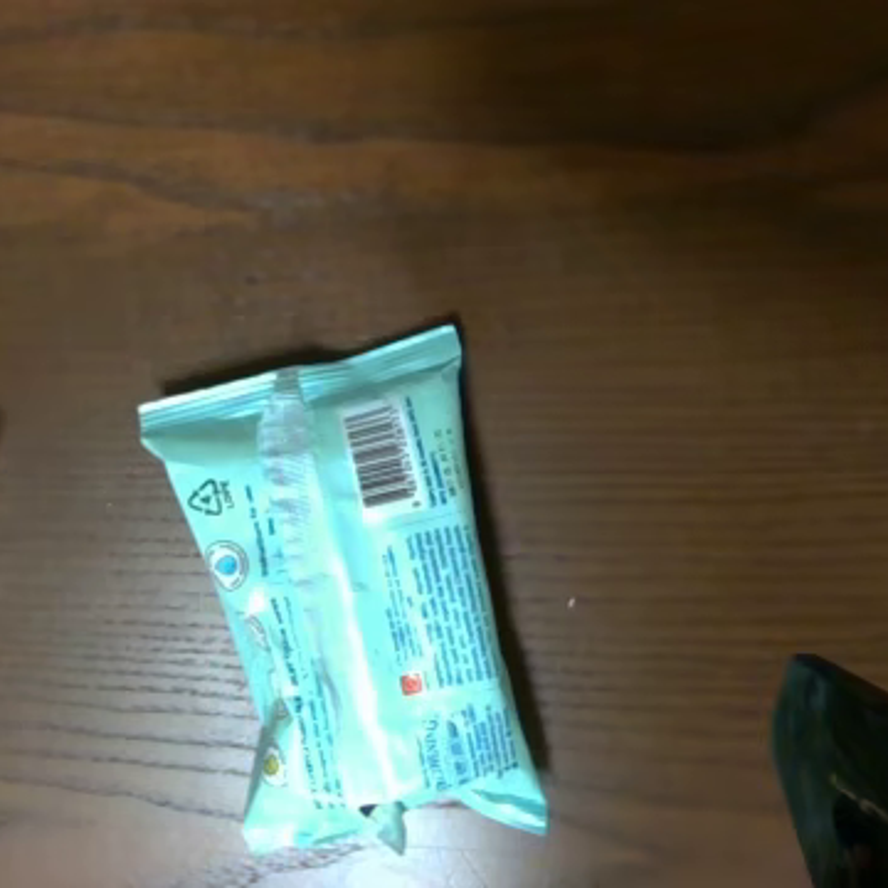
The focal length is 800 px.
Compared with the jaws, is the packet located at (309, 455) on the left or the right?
Easy: left.
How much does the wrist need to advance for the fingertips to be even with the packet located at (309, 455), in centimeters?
Looks like 11 cm.
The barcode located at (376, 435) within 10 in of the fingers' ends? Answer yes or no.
Yes
